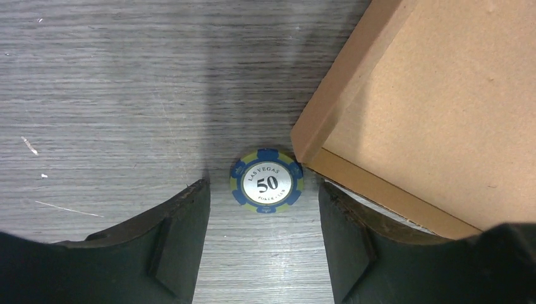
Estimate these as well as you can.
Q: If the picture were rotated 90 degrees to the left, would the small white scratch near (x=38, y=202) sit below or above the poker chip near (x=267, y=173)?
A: Below.
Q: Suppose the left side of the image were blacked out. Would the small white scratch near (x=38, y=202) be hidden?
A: Yes.
